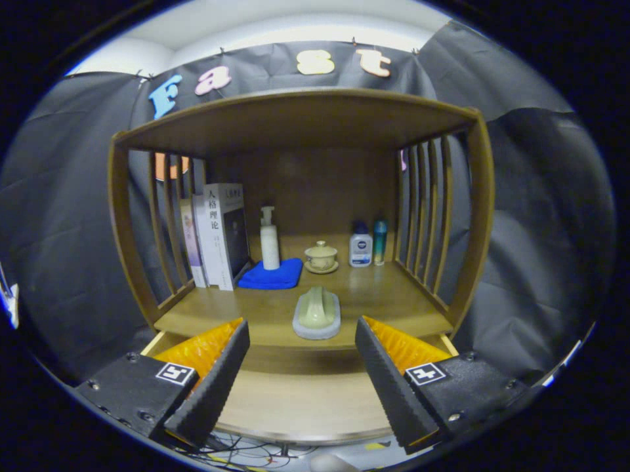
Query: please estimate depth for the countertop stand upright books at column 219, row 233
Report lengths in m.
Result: 0.421
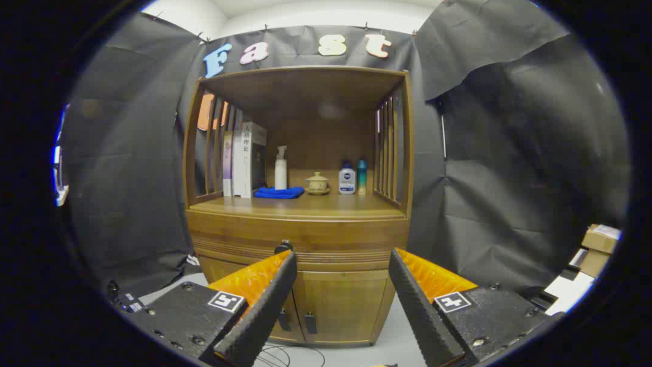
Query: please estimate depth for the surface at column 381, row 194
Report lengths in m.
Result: 0.622
